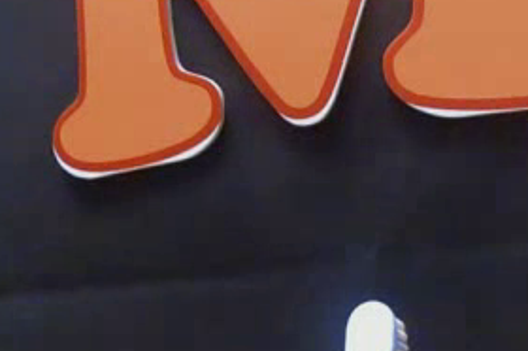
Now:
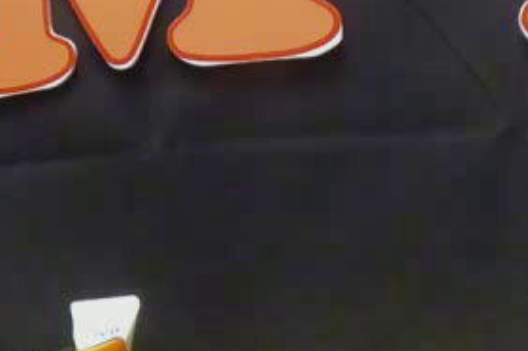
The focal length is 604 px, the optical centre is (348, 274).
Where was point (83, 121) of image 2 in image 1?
[243, 214]
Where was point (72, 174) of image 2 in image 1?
[232, 299]
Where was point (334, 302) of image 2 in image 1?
out of view
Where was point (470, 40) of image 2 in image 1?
out of view
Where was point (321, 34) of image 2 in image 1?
out of view
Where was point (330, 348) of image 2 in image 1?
out of view
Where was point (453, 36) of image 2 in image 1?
out of view
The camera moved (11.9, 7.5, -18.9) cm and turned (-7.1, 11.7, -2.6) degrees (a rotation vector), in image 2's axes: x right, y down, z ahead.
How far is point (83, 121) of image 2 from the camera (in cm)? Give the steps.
In image 1: (243, 214)
Lens distortion: too large to triangulate
Estimated depth: about 49.1 cm
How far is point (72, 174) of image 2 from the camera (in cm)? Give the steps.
In image 1: (232, 299)
Lens distortion: too large to triangulate
Estimated depth: about 51.1 cm
